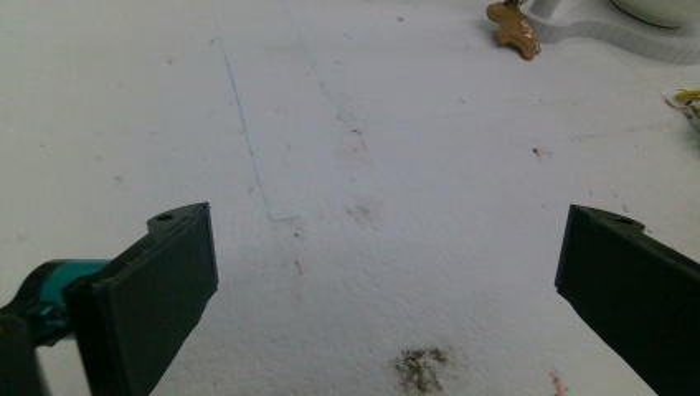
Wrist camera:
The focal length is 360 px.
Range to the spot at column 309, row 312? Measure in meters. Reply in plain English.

The depth of the spot at column 309, row 312 is 0.144 meters.

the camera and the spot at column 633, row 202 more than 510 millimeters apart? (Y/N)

N.

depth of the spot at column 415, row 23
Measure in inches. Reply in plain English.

The depth of the spot at column 415, row 23 is 11.5 inches.

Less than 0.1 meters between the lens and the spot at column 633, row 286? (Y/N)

Y.

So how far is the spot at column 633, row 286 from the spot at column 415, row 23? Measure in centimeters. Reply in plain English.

A straight line from the spot at column 633, row 286 to the spot at column 415, row 23 would be 27.3 centimeters long.

